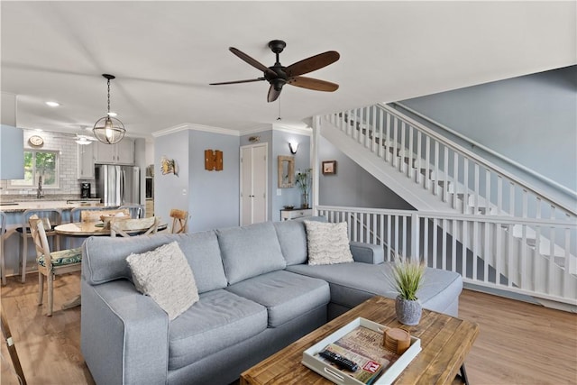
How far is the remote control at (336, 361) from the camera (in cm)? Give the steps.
Edges: (319, 352), (357, 370)
Real size parallel to the image plane ~ 18.0 cm
Size in pixels = sqrt((357 - 319)**2 + (370 - 352)**2) = 42 px
Focal length ~ 300 px
Distance from the camera = focal length * real size / size in pixels = 300 * 18.0 / 42 = 128.6 cm
